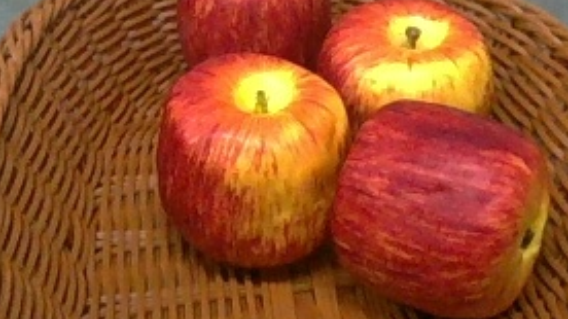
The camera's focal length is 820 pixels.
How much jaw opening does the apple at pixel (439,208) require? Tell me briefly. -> It measures about 6.8cm.
